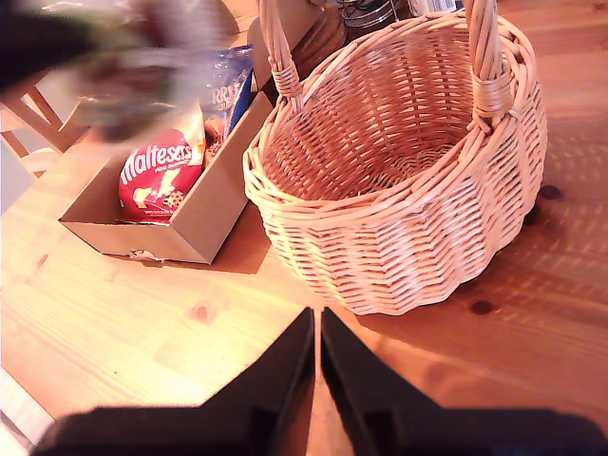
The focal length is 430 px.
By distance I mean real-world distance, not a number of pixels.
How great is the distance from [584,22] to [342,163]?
0.291 m

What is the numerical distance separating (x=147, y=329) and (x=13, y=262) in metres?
0.357

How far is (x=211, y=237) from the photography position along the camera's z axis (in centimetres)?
44.0

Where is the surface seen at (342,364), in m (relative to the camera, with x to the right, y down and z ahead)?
(0.007, 0.029, 0.094)

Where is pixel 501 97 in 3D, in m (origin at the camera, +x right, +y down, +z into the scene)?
(0.098, -0.068, 0.222)

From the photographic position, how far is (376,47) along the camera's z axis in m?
0.350

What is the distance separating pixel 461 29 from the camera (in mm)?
320

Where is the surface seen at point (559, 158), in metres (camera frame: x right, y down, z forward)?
(0.198, -0.058, 0.345)

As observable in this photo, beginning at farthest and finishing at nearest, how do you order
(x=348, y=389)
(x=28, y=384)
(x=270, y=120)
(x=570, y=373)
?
1. (x=28, y=384)
2. (x=270, y=120)
3. (x=570, y=373)
4. (x=348, y=389)

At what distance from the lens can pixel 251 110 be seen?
48.2 cm

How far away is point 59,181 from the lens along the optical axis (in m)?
0.767

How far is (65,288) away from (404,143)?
1.449 feet

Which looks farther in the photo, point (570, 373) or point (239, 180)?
point (239, 180)

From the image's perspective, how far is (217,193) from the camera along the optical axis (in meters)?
0.446

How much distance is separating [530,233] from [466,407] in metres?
0.134

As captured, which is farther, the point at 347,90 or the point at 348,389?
the point at 347,90

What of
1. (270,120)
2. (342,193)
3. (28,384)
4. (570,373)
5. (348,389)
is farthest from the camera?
(28,384)

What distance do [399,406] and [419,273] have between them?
0.199 meters

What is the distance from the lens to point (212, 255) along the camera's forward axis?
0.441 metres

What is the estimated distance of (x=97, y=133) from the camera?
2.773 feet

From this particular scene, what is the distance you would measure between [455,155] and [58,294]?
50.8 centimetres

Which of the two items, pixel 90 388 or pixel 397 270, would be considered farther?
pixel 90 388

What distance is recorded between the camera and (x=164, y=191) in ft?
1.627
